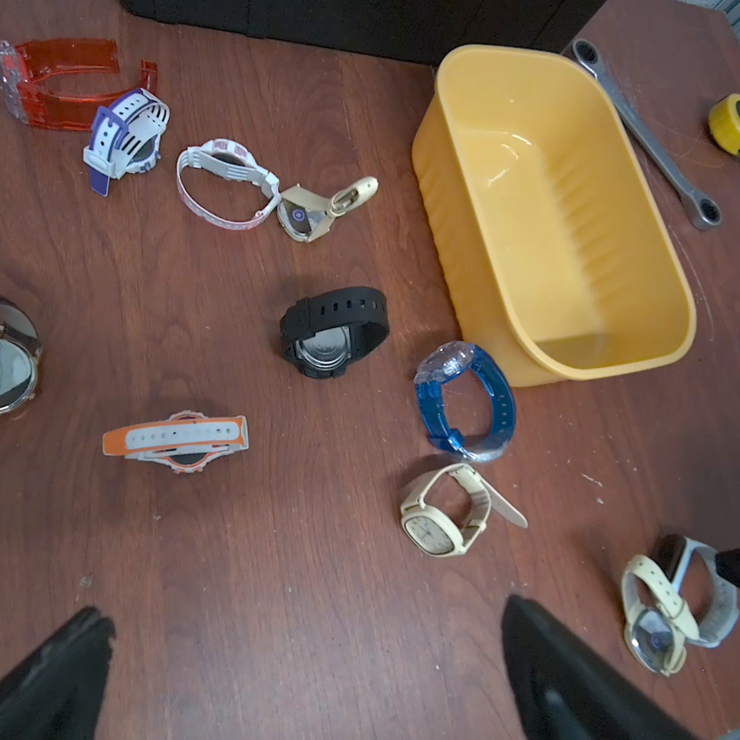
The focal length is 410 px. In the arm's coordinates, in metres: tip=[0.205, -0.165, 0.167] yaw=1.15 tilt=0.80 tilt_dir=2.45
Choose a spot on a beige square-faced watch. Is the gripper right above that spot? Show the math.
Beige square-faced watch: at (446, 541)
Spot straight below the gripper: (241, 549)
Offset right in the picture: about 0.121 m
Offset up in the picture: about 0.005 m
Picture right, in the arm's axes = (cos(yaw), sin(yaw)) = (cos(1.15), sin(1.15)) = (0.408, 0.913)
Picture up, in the arm's axes = (-sin(yaw), cos(yaw)) = (-0.913, 0.408)
Move = offset right * picture right + offset up * picture up = 0.121 * (0.408, 0.913) + 0.005 * (-0.913, 0.408) = (0.045, 0.113) m
Goal = tip + move = (0.205, -0.165) + (0.045, 0.113) = (0.250, -0.052) m
Distance to move = sqrt(0.045^2 + 0.113^2) = 0.122 m
Lined up (within 0.02 m)? 0.122 >= 0.02, so no
